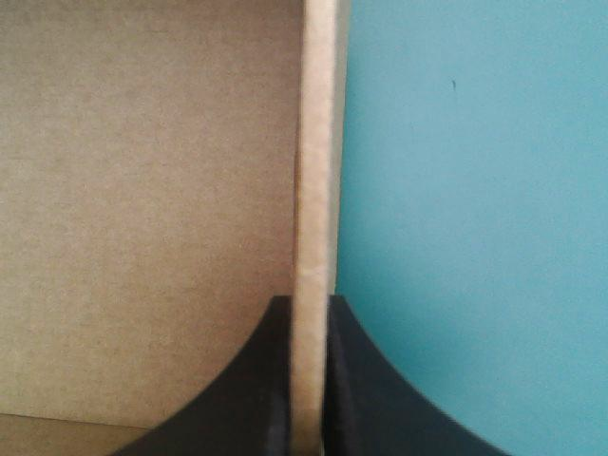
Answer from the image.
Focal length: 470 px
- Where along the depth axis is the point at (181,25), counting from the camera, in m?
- 0.191 meters.
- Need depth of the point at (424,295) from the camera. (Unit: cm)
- 19.7 centimeters.
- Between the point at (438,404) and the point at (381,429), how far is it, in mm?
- 142 millimeters.
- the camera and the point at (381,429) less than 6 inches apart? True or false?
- True.
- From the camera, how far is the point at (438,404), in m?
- 0.191 meters.
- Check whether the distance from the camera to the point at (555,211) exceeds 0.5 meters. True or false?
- False.
